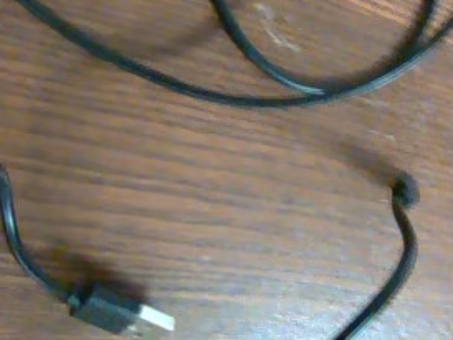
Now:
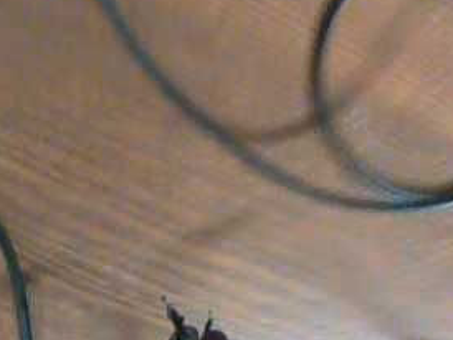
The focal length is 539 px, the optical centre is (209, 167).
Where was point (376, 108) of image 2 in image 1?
out of view
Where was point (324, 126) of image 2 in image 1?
[230, 26]
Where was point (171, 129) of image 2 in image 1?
[52, 59]
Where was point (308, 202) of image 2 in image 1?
[227, 116]
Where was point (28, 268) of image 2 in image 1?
out of view
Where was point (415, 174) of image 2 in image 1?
[333, 64]
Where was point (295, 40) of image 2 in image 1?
out of view
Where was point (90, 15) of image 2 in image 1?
out of view
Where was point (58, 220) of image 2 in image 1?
out of view
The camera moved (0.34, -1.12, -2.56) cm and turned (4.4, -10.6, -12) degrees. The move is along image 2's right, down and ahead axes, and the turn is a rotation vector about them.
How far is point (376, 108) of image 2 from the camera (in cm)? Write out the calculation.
Same point in image 1: out of view, so can't triangulate
Estimated depth ≈ 19.7 cm
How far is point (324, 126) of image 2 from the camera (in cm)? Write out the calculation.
Same point in image 1: (230, 26)
Lens distortion: small
With the camera's turn undone = (230, 26) rotated by (-4.4, 10.6, 12) degrees = (355, 84)
Parallax in y = 84 - 126 = -42 px
Pixels from centre = 84 - 167 = -83 px
Depth = (focal length · move down - pixels from centre · move ahead) / parallax = (539 · (-1.12) - (-83) · (-2.56)) / (-42) = (-603.68 - 212.48) / (-42) = -816.16 / (-42) = 19.4 cm
